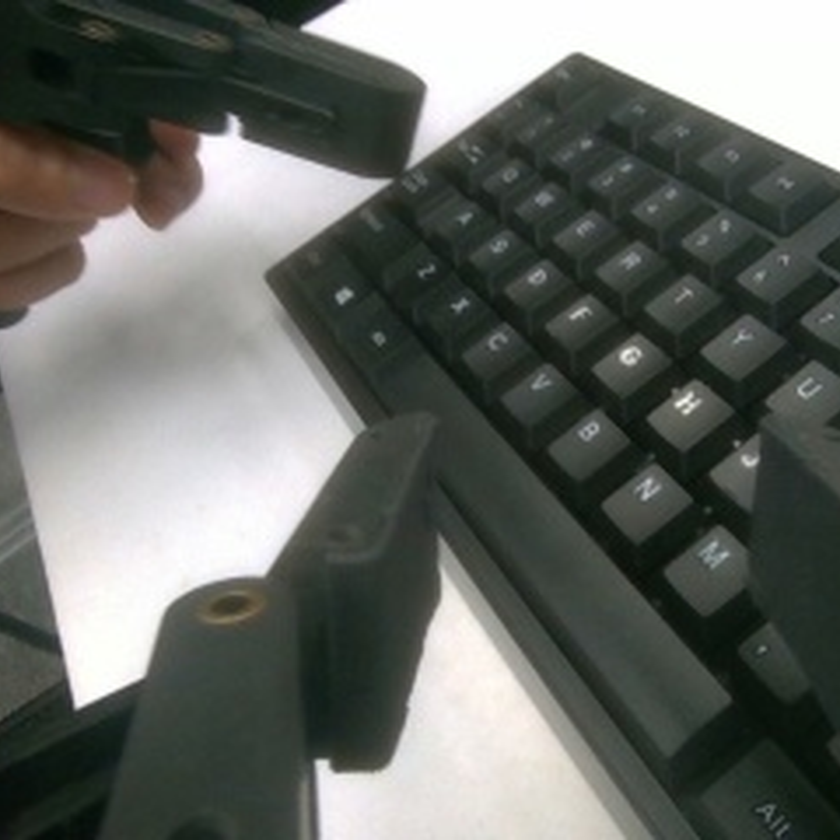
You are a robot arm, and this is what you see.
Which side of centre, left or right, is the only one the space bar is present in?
Right.

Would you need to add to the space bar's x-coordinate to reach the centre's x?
No.

